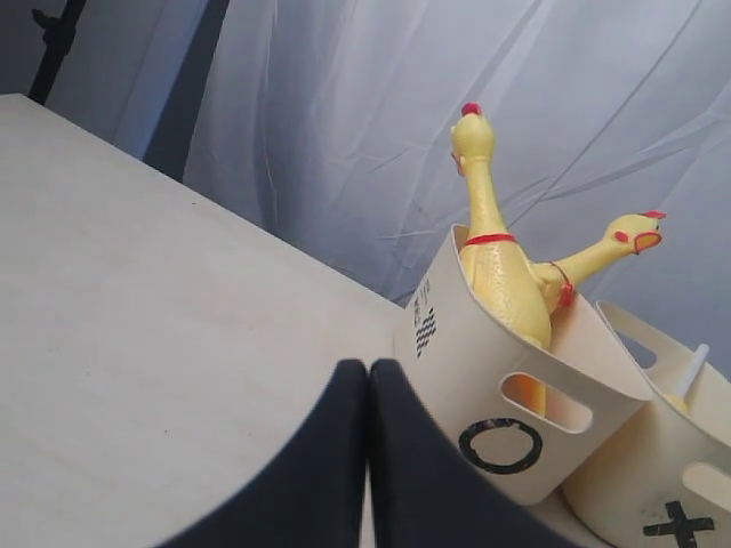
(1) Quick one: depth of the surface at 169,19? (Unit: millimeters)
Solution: 981
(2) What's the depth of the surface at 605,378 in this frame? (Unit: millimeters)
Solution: 515
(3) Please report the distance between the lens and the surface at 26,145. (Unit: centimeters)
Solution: 57.9
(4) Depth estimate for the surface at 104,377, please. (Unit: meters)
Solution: 0.376
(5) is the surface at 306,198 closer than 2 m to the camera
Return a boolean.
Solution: true
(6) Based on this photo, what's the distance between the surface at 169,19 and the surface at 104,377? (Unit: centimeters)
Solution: 79.0
